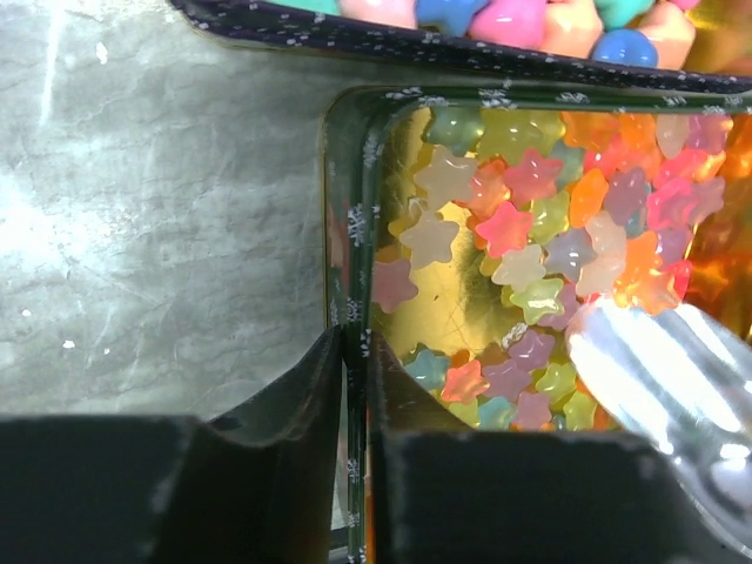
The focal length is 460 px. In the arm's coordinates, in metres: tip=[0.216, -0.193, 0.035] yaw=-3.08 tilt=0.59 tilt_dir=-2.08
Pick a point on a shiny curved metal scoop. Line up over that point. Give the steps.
Shiny curved metal scoop: pixel (670, 373)
Where the gripper would land: (338, 312)
Offset right in the image ~ 0.119 m
Offset up in the image ~ -0.023 m
Image right, in the arm's axes = (cos(yaw), sin(yaw)) = (cos(-3.08), sin(-3.08)) = (-0.998, -0.062)
Image up, in the arm's axes = (-sin(yaw), cos(yaw)) = (0.062, -0.998)
Move = offset right * image right + offset up * image up = 0.119 * (-0.998, -0.062) + (-0.023) * (0.062, -0.998) = (-0.120, 0.016) m
New position = tip + move = (0.216, -0.193) + (-0.120, 0.016) = (0.096, -0.177) m
Length of the move = sqrt((-0.120)**2 + 0.016**2) = 0.121 m
Already lined up (within 0.02 m)? 0.121 >= 0.02, so no
